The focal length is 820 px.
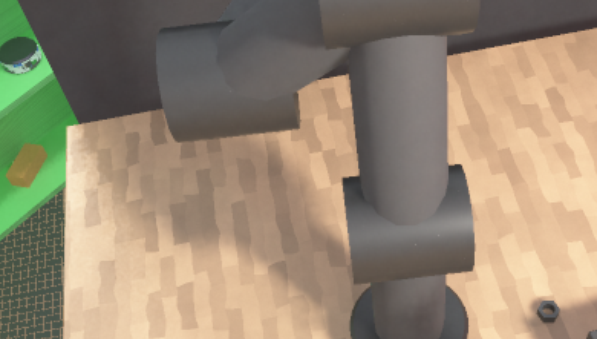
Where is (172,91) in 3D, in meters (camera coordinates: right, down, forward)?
(-0.091, -0.056, 0.605)

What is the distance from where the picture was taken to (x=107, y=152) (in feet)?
3.330

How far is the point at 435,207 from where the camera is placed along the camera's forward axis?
0.610 meters

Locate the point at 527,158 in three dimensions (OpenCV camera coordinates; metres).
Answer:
(0.263, -0.013, 0.931)

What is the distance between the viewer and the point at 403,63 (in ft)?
1.728

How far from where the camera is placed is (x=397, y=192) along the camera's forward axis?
1.945 feet

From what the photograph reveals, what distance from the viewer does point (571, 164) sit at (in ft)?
3.012

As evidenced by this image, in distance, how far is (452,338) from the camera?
2.497 ft

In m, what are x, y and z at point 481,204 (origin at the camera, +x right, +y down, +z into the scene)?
(0.203, 0.039, 0.898)

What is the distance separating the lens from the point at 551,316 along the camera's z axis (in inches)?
31.06

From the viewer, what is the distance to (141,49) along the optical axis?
3.539 feet

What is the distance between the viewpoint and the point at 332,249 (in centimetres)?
88.5
